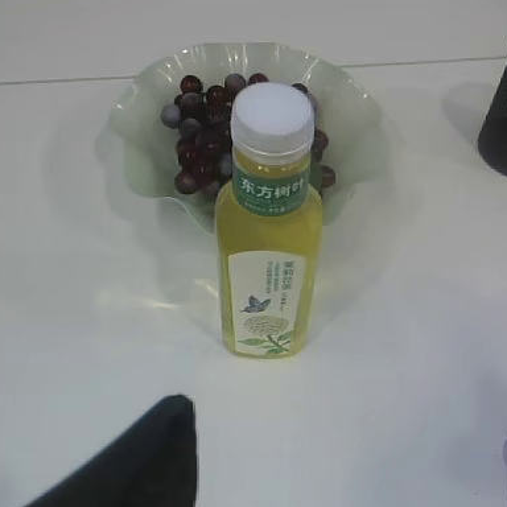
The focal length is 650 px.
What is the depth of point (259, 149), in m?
0.312
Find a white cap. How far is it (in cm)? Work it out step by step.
Location: (271, 111)
Edges: (231, 123), (313, 123)
Apparent size = 313 − 231 = 82 px
Actual size ≈ 3.9 cm
Distance from the camera = focal length × actual size ÷ apparent size = 650 × 3.9 ÷ 82 = 30.9 cm
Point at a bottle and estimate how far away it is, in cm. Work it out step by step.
Location: (268, 213)
Edges: (215, 219), (321, 219)
Apparent size = 321 − 215 = 106 px
Actual size ≈ 5.9 cm
Distance from the camera = focal length × actual size ÷ apparent size = 650 × 5.9 ÷ 106 = 36.2 cm
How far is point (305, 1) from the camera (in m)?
0.730
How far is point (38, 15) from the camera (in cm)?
65.7
